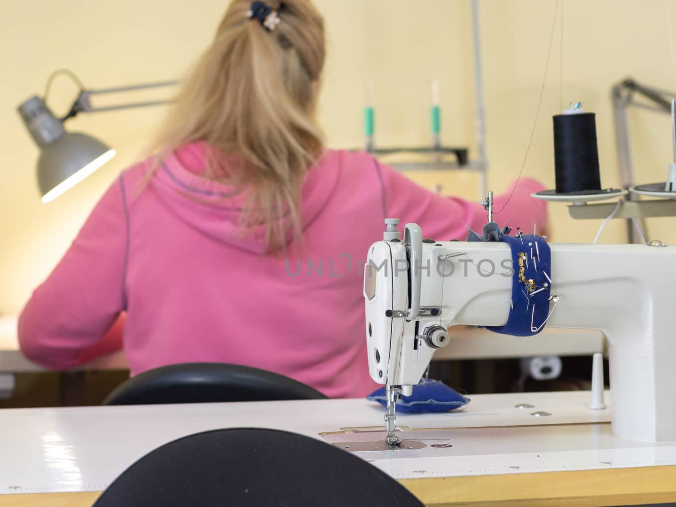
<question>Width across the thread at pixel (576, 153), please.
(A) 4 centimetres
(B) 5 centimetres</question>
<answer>B</answer>
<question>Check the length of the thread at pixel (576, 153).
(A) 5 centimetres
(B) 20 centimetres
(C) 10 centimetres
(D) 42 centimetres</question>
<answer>C</answer>
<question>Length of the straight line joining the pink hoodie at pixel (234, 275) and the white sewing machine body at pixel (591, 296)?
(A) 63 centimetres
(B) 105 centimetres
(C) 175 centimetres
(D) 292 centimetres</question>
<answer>A</answer>
